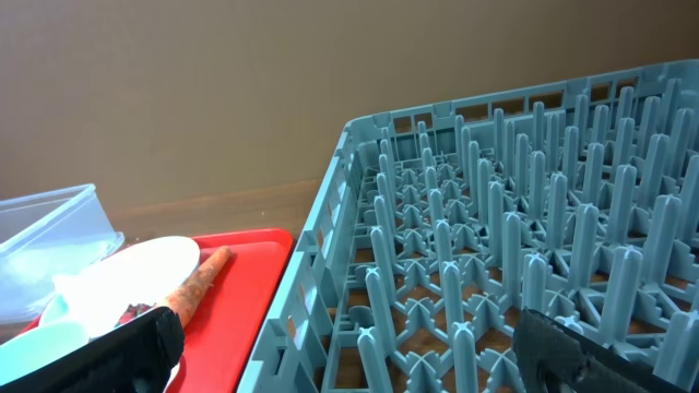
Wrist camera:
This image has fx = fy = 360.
Query: Tell me the distance between the camera and the spot at pixel (x=367, y=236).
Result: 42.5cm.
Query: The carrot at (x=198, y=283) vs the spot at pixel (x=576, y=258): is the first one farther from the camera? Write 1 for yes and 0 for no.
Result: 1
Query: how far is it the carrot at (x=198, y=283) to the spot at pixel (x=576, y=258)
Result: Around 37.4cm.
Query: What's the z-distance of the spot at pixel (x=222, y=116) from the camera?
Result: Estimated at 60.9cm.
Query: Measure the spot at pixel (x=265, y=150) to the spot at pixel (x=235, y=149), straight line.
Result: Around 5.7cm, point to point.
Query: Checking: how far is the spot at pixel (x=473, y=69) from my camera right now?
Result: Around 53.3cm.
Query: Check whether the distance from the camera to the spot at pixel (x=265, y=150) exceeds 40cm. Write 1 for yes and 0 for no.
Result: 1
